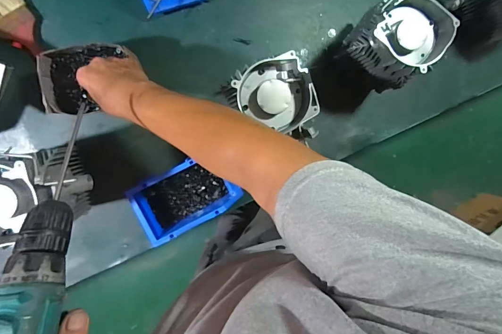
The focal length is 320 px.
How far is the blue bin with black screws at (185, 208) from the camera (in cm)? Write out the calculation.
Edge pixels: (145, 234), (239, 187)
Physical span ≈ 19.8 cm
Span in the image = √((239 − 145)² + (234 − 187)²) = 105 px
Distance = focal length × physical span / span in the image = 320 × 19.8 / 105 = 60.3 cm
